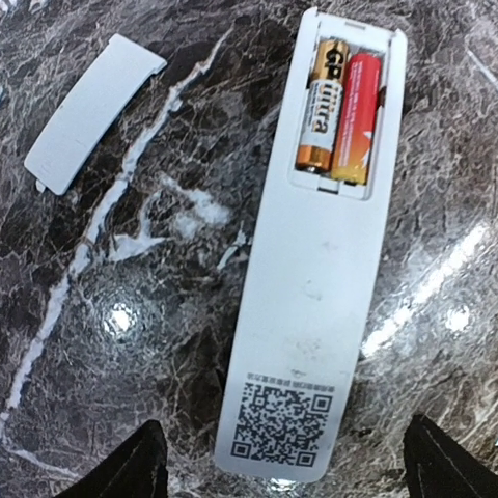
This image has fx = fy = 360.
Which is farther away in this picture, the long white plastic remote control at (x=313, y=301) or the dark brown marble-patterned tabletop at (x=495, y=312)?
the dark brown marble-patterned tabletop
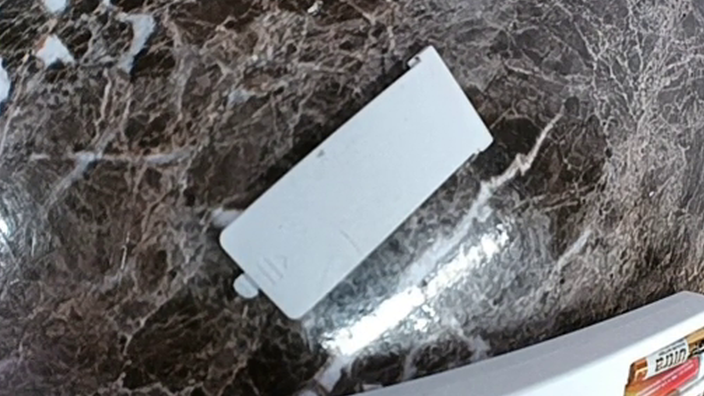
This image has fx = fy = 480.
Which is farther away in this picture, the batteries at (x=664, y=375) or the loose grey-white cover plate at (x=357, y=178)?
the batteries
